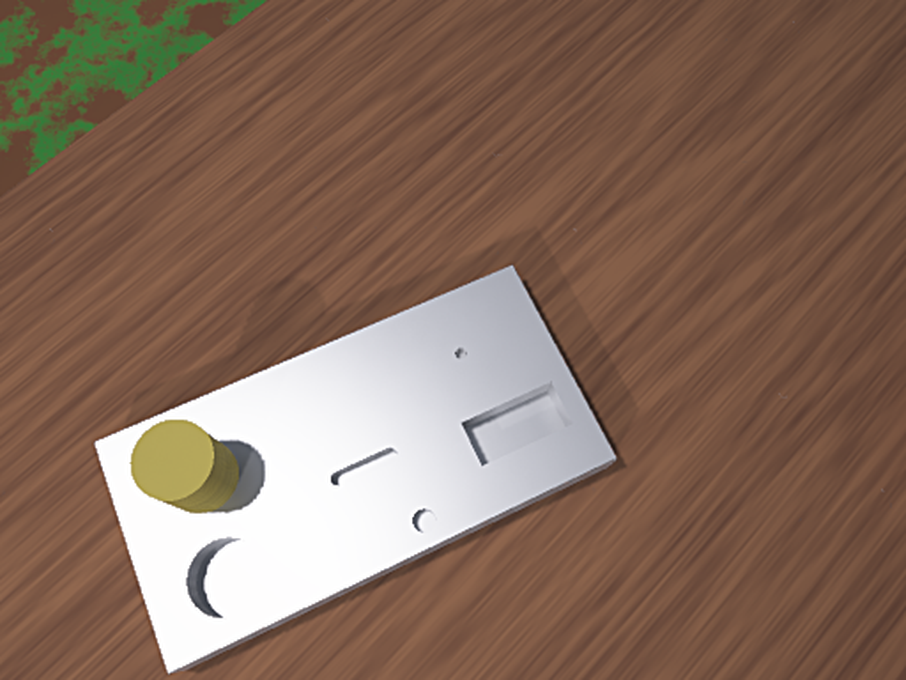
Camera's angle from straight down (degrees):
20°
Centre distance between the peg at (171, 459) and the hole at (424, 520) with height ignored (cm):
9.1cm
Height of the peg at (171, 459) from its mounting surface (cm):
3.7cm
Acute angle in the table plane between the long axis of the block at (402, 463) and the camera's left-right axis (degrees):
25°
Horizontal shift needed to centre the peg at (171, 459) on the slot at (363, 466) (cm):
6.5cm
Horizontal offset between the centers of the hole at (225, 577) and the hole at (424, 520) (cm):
7.9cm
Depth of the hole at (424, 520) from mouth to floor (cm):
0.7cm
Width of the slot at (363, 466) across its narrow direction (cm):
0.6cm
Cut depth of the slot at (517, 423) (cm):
1.4cm
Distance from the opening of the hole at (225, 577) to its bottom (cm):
1.4cm
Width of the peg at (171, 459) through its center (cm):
3.0cm
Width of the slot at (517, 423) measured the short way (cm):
2.0cm
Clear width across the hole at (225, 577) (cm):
3.0cm
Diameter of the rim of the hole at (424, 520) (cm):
0.9cm
